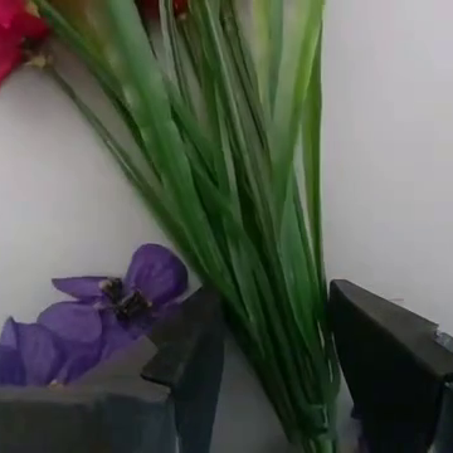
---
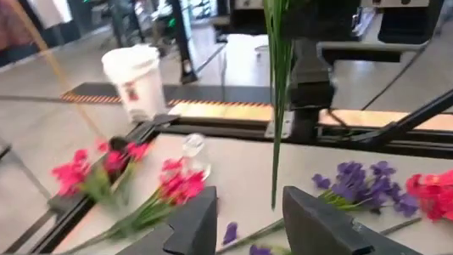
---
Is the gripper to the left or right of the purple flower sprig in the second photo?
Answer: Left
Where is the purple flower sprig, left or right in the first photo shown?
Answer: Left
